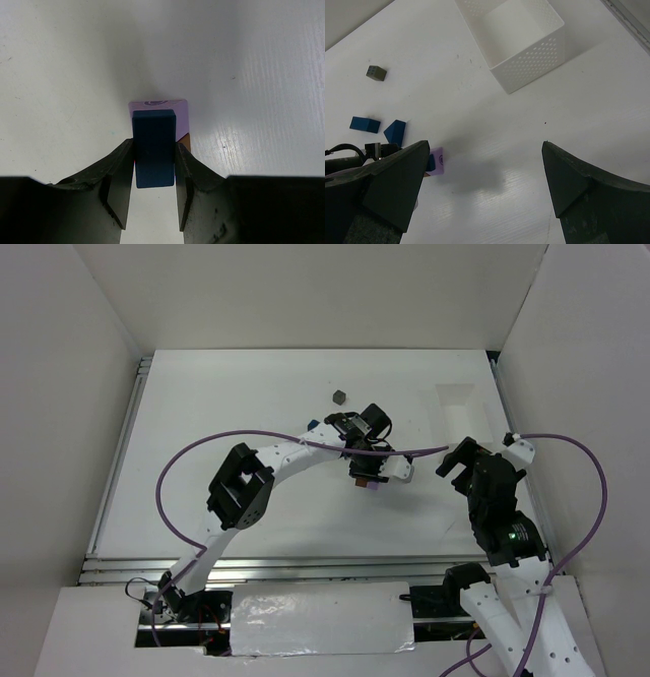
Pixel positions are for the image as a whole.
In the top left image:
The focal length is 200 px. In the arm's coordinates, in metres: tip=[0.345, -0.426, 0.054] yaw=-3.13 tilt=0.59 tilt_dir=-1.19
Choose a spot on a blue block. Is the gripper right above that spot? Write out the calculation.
Blue block: pixel (154, 147)
Where the gripper would land: (154, 146)
Gap right in the image ≈ 0.002 m
Gap up in the image ≈ 0.003 m
Image right, in the arm's axes = (cos(yaw), sin(yaw)) = (cos(-3.13), sin(-3.13)) = (-1.000, -0.012)
Image up, in the arm's axes = (-sin(yaw), cos(yaw)) = (0.012, -1.000)
Move = gap right * image right + gap up * image up = 0.002 * (-1.000, -0.012) + 0.003 * (0.012, -1.000) = (-0.002, -0.003) m
Goal = tip + move = (0.345, -0.426) + (-0.002, -0.003) = (0.343, -0.429) m
Length of the move = sqrt((-0.002)^2 + (-0.003)^2) = 0.004 m
Lined up (within 0.02 m)? 0.004 < 0.02, so yes
